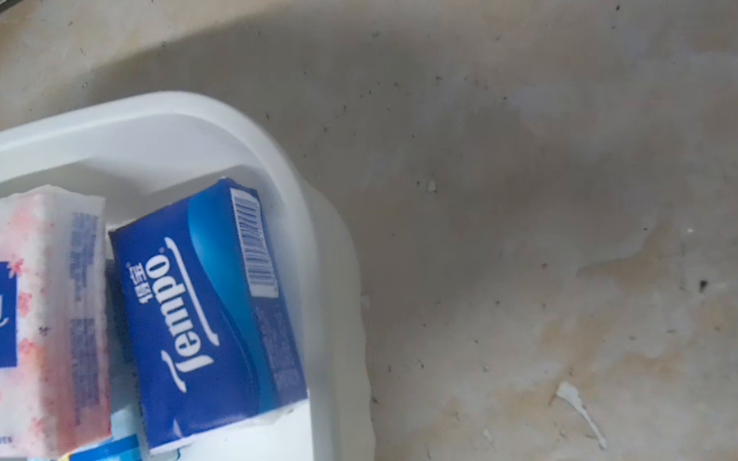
Question: The spot at [60, 75]: less than 100 millimeters from camera?
Answer: No.

Question: From where the camera stands, is the spot at [272, 447] or the spot at [159, 57] closer?
Answer: The spot at [272, 447].

Question: What's nearer the camera in this picture, the spot at [37, 39] or the spot at [592, 219]?
Answer: The spot at [592, 219].

Question: Determine the distance from the spot at [429, 312] to the spot at [272, 447].
Answer: 73 millimeters.

Question: Range to the spot at [429, 312]?
Answer: 186 millimeters.

Question: How long would a straight line from the spot at [592, 219] to the spot at [609, 347] be?
Answer: 36 millimeters.

Question: Please estimate how far the spot at [159, 57] lies from the spot at [37, 39].
Answer: 73 millimeters.

